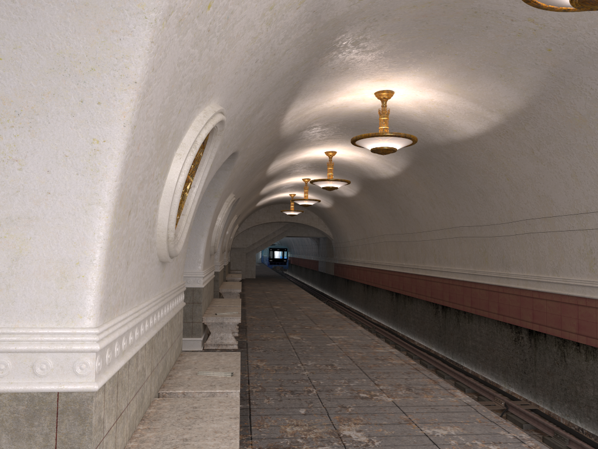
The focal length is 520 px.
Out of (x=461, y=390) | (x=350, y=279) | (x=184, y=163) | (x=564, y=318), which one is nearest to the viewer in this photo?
(x=184, y=163)

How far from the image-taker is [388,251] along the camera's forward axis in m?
17.5

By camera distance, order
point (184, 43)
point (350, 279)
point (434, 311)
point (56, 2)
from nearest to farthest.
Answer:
point (56, 2) < point (184, 43) < point (434, 311) < point (350, 279)

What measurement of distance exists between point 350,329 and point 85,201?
29.1ft

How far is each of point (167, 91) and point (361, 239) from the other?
19.0 m

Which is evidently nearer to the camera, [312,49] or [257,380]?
[312,49]

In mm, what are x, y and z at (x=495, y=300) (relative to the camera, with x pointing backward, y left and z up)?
(-10196, -3869, -1500)

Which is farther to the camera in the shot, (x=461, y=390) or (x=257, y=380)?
(x=461, y=390)

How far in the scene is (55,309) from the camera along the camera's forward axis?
7.12 feet

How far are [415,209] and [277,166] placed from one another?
3858 mm

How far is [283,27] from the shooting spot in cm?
390

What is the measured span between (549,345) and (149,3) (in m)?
8.62

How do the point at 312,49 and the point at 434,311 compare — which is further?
the point at 434,311

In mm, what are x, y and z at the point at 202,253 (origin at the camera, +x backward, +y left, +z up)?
(-8160, 1514, -455)

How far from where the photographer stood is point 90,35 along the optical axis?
1927 millimetres

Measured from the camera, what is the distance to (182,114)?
118 inches

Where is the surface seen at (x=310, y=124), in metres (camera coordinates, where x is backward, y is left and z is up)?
(-9.16, -0.20, 1.77)

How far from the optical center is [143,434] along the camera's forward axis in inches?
117

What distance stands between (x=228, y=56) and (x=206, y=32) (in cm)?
69

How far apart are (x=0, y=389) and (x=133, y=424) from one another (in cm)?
104

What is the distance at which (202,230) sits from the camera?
26.6ft

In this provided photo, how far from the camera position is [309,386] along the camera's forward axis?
602cm

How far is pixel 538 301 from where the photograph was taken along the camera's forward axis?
871cm
